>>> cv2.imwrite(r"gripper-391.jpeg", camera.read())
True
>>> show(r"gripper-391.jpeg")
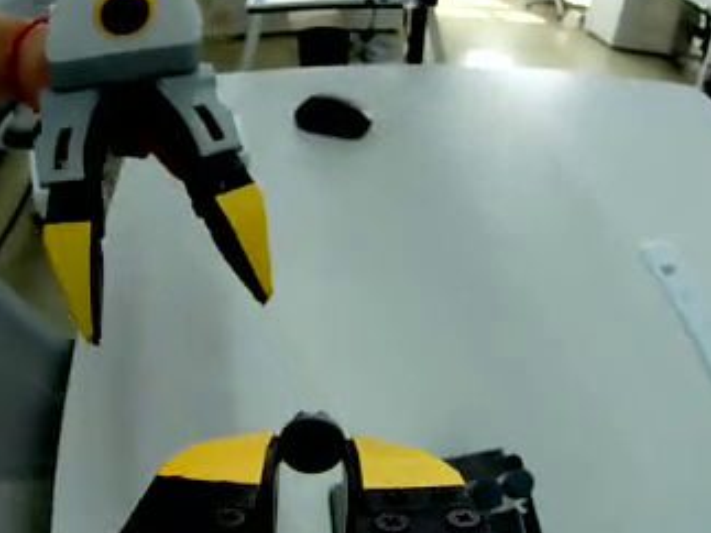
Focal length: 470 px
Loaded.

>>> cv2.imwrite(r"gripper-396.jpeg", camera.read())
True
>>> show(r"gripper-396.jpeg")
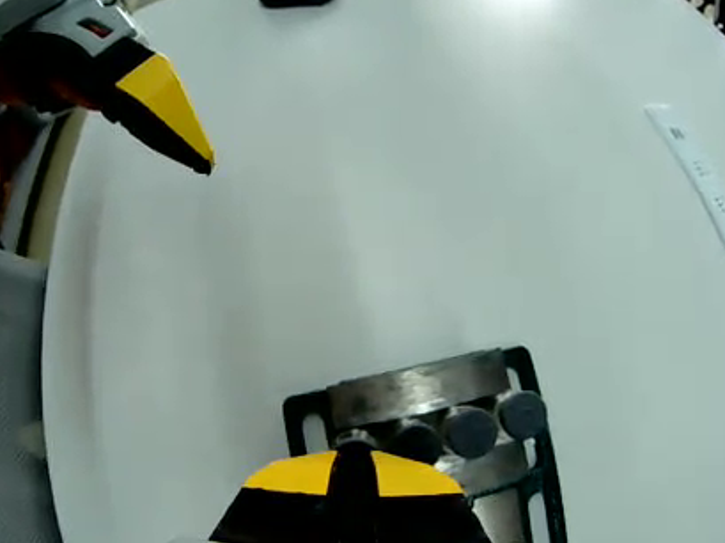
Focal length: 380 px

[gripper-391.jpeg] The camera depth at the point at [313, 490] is 11 in.
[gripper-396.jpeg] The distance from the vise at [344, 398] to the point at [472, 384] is 2 in.
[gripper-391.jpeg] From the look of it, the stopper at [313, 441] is 5 in from the camera.
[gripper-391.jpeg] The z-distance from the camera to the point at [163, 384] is 13 in.
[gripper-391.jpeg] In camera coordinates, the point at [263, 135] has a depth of 22 in.
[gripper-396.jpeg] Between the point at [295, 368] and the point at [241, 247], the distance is 3 in.
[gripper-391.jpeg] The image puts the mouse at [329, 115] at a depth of 22 in.
